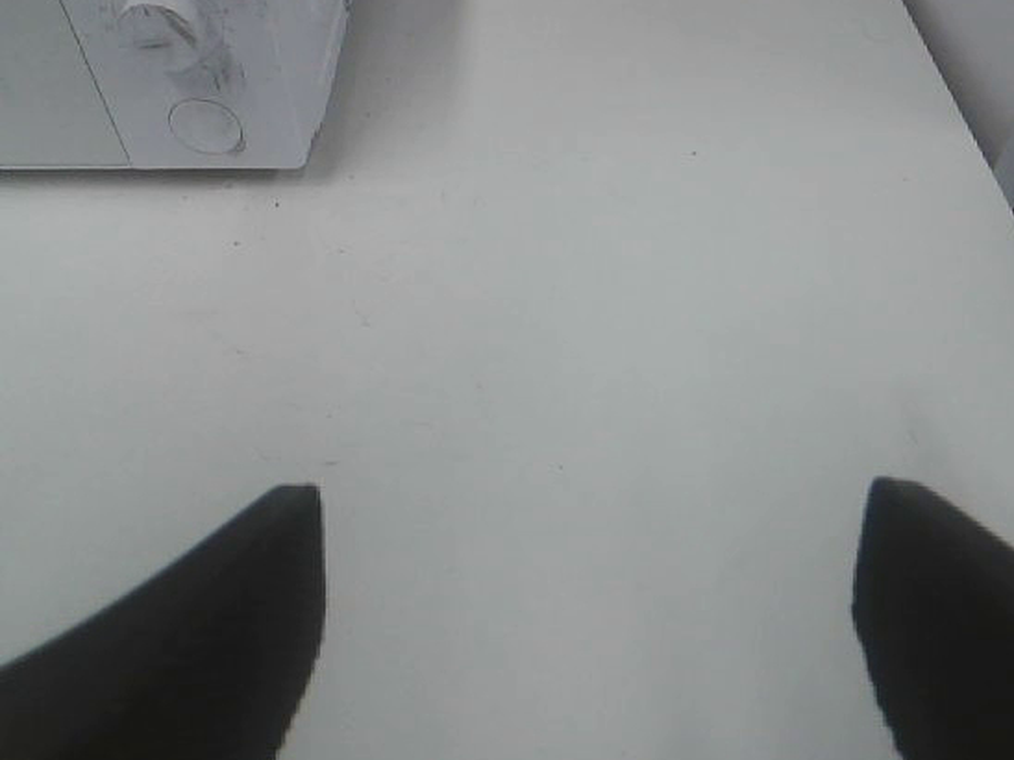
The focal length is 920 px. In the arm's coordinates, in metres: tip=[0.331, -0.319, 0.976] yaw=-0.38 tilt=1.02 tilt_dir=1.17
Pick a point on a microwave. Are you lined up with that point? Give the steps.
Microwave: pixel (174, 21)
Where the gripper would land if lowered vertically: below the picture
Error right in the picture ≈ -0.177 m
Error up in the picture ≈ 0.315 m
Picture right, in the arm's axes = (cos(yaw), sin(yaw)) = (cos(-0.38), sin(-0.38)) = (0.929, -0.371)
Picture up, in the arm's axes = (-sin(yaw), cos(yaw)) = (0.371, 0.929)
Move = error right * picture right + error up * picture up = -0.177 * (0.929, -0.371) + 0.315 * (0.371, 0.929) = (-0.048, 0.358) m
Goal = tip + move = (0.331, -0.319) + (-0.048, 0.358) = (0.283, 0.039) m
Distance to move = sqrt((-0.048)^2 + 0.358^2) = 0.361 m
Lined up (within 0.02 m)? 0.361 >= 0.02, so no
